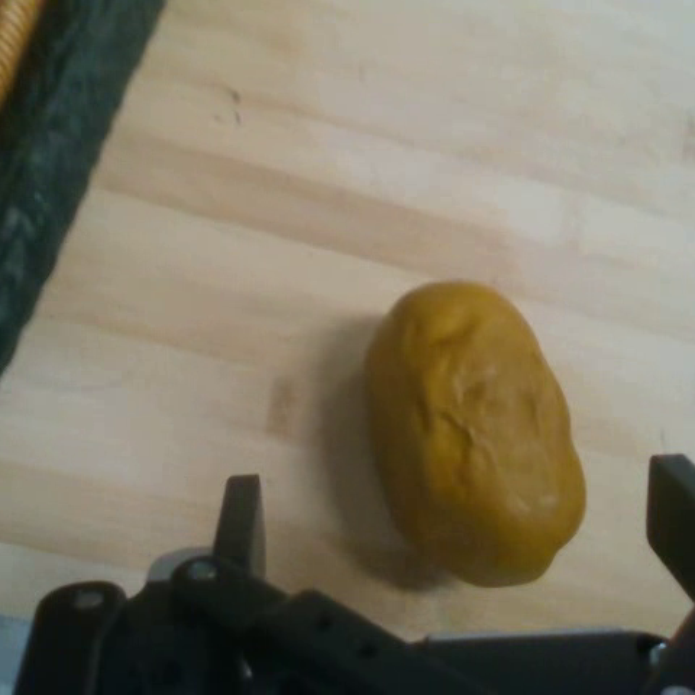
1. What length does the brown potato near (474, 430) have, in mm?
90
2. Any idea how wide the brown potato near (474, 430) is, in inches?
2.3
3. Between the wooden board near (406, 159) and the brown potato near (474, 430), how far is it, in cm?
12.0
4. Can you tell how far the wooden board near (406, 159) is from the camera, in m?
0.321
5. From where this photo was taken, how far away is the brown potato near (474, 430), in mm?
244
